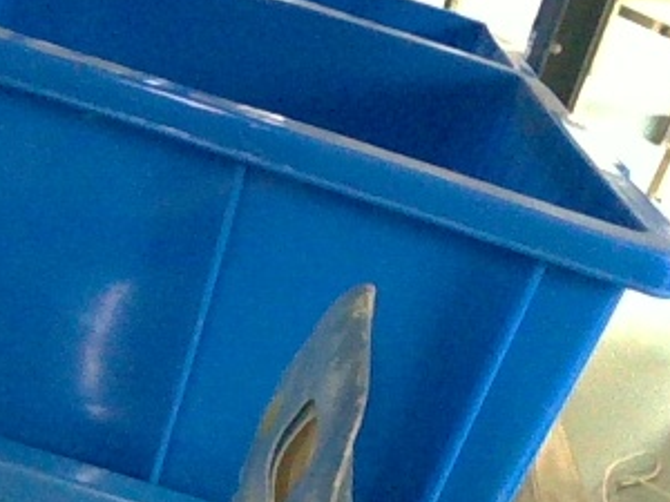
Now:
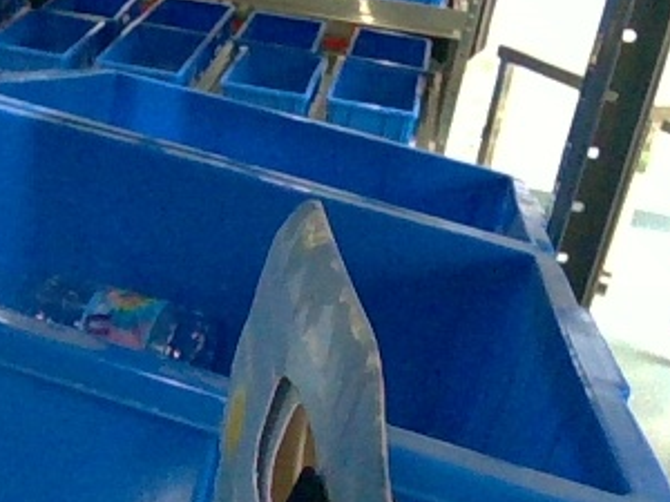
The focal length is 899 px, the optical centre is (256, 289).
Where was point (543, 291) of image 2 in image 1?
[533, 100]
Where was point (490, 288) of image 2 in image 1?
[471, 111]
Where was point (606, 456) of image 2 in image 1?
[618, 208]
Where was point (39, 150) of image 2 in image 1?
out of view
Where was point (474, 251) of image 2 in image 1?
[459, 72]
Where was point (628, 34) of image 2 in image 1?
out of view
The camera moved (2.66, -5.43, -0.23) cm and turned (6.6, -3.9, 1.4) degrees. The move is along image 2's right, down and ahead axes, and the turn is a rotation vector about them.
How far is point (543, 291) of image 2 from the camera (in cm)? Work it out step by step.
Same point in image 1: (533, 100)
Lens distortion: small
Corrected for the turn = (533, 100) rotated by (-6.6, 3.9, -1.4) degrees = (592, 195)
Shift in y = 195 - 291 = -96 px
Pixels from centre = 195 - 289 = -94 px
Depth = (focal length * move down - pixels from centre * move ahead) / shift = (899 * (-5.43) - (-94) * (-0.23)) / (-96) = (-4881.57 - 21.62) / (-96) = -4903.19 / (-96) = 51.1 cm
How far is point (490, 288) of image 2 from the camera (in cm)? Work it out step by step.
Same point in image 1: (471, 111)
Lens distortion: small
Corrected for the turn = (471, 111) rotated by (-6.6, 3.9, -1.4) degrees = (530, 208)
Shift in y = 208 - 288 = -80 px
Pixels from centre = 208 - 289 = -81 px
Depth = (focal length * move down - pixels from centre * move ahead) / shift = (899 * (-5.43) - (-81) * (-0.23)) / (-80) = (-4881.57 - 18.63) / (-80) = -4900.2 / (-80) = 61.3 cm
